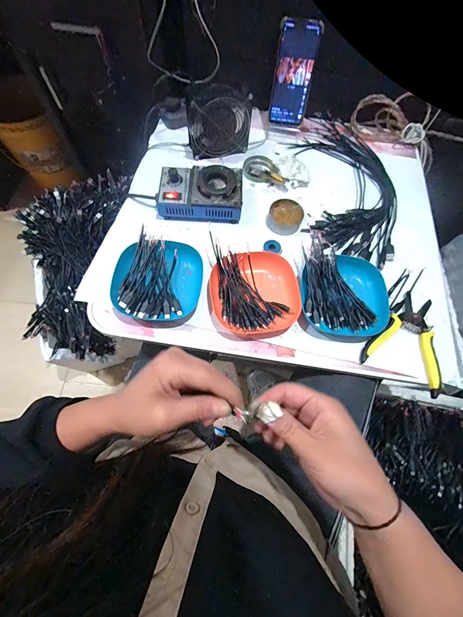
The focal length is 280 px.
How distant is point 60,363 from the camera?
0.715m

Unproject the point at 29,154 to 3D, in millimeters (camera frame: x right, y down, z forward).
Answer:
(-737, -565, 1011)

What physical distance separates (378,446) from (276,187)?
59.0 centimetres

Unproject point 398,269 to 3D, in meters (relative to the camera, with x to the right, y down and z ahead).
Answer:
(0.299, -0.070, 0.495)

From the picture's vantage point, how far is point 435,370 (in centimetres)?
41.7

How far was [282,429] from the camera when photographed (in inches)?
9.30

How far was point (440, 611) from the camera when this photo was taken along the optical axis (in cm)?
20.4

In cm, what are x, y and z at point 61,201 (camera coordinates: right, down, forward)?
(-45.9, -28.9, 74.7)

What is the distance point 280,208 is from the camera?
1.684ft

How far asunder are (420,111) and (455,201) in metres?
0.488

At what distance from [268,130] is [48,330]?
0.714 metres

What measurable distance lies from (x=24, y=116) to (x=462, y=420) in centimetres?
147.9

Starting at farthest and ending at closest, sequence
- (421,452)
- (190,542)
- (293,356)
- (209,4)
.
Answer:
1. (421,452)
2. (209,4)
3. (293,356)
4. (190,542)

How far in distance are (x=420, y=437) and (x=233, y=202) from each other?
617 mm

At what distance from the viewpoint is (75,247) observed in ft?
2.515

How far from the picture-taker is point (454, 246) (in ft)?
3.072

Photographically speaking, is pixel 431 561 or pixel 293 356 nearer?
pixel 431 561

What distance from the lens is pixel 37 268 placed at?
2.546 ft

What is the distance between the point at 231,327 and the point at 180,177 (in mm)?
289

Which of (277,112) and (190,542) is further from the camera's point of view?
(277,112)

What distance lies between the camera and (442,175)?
903mm

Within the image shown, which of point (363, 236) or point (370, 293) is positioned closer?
point (370, 293)

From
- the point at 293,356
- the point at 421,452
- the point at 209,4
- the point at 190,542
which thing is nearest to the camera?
the point at 190,542
